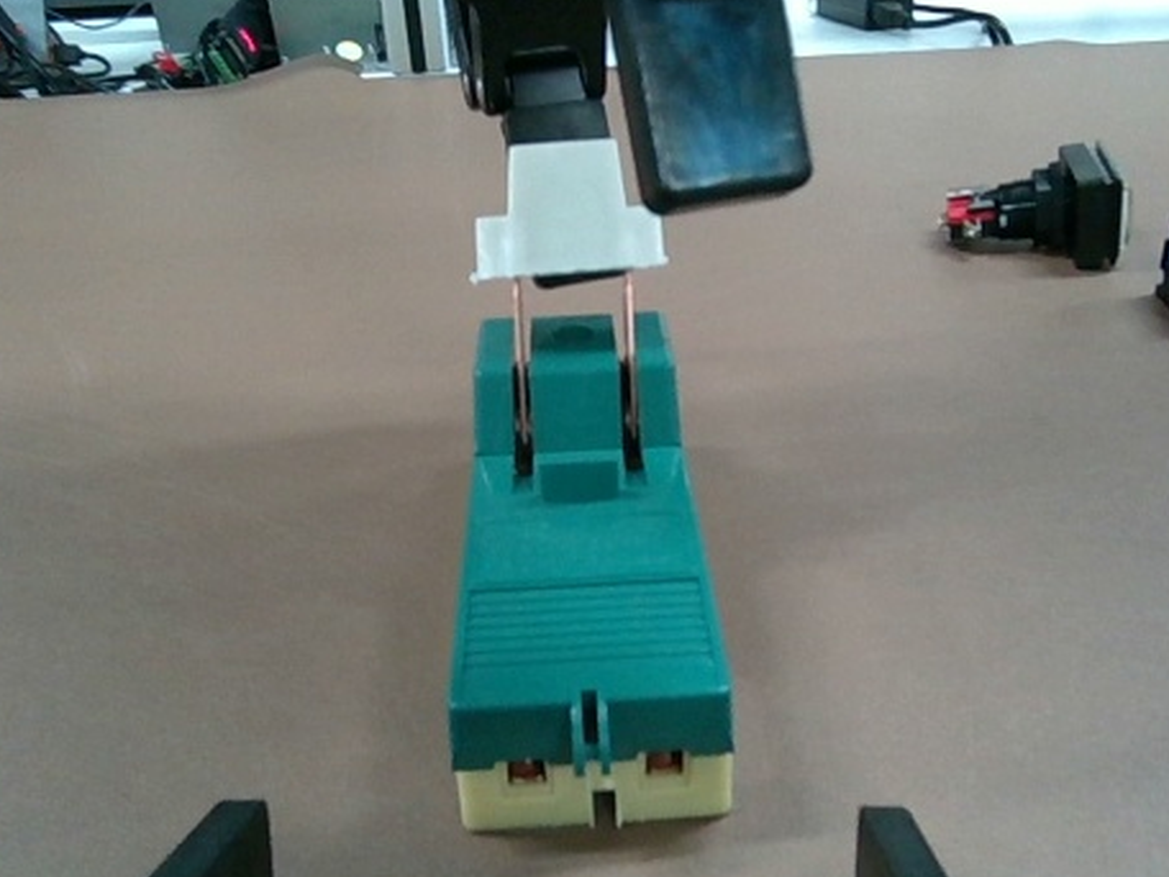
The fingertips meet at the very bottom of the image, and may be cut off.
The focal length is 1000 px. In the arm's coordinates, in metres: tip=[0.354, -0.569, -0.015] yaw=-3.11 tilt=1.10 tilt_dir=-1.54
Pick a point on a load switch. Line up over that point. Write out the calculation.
Load switch: at (585, 603)
Spot straight below the gripper: (563, 861)
Gap right in the picture ≈ 0.005 m
Gap up in the picture ≈ 0.023 m
Picture right, in the arm's axes = (cos(yaw), sin(yaw)) = (cos(-3.11), sin(-3.11)) = (-1.000, -0.032)
Picture up, in the arm's axes = (-sin(yaw), cos(yaw)) = (0.032, -1.000)
Move = gap right · picture right + gap up · picture up = 0.005 · (-1.000, -0.032) + 0.023 · (0.032, -1.000) = (-0.004, -0.023) m
Target = tip + move = (0.354, -0.569) + (-0.004, -0.023) = (0.350, -0.592) m
Distance to move = √((-0.004)² + (-0.023)²) = 0.023 m
Lined up before moving (within 0.02 m)? 0.023 ≥ 0.02, so no
